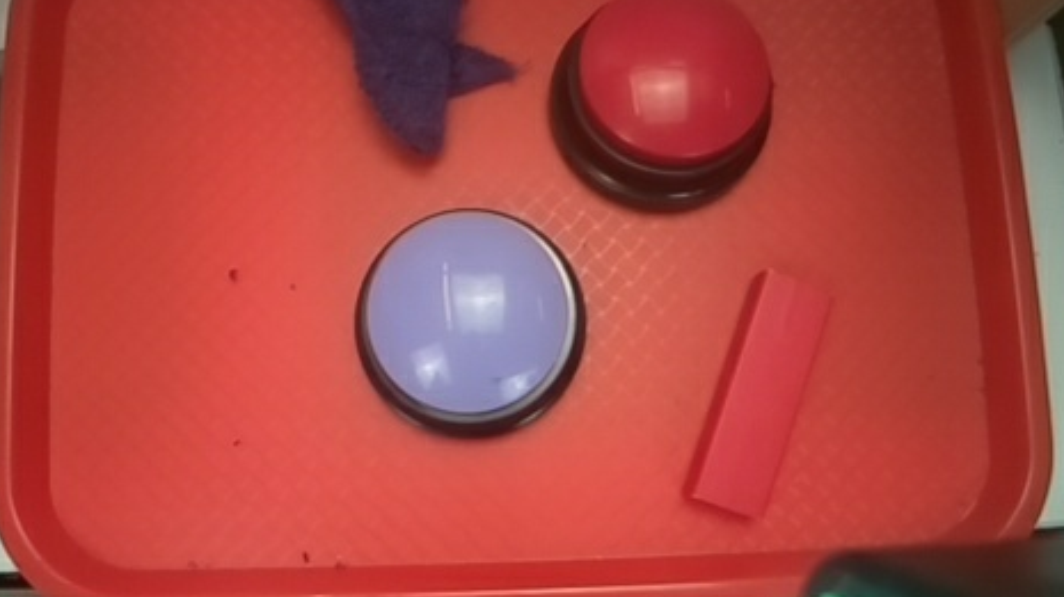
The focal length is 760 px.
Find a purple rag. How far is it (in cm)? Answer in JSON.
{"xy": [396, 5], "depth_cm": 28.9}
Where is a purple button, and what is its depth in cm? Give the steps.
Position in the image: (474, 319)
Edge pixels: (469, 211), (469, 433)
Size in pixels = 433 - 211 = 222 px
True size ≈ 8.2 cm
Distance from the camera = focal length · true size / size in pixels = 760 · 8.2 / 222 = 28.1 cm
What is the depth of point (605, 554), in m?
0.288
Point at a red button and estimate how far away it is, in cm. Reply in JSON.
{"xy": [673, 74], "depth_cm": 26.6}
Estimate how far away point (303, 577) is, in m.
0.285
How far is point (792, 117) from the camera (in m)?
0.300
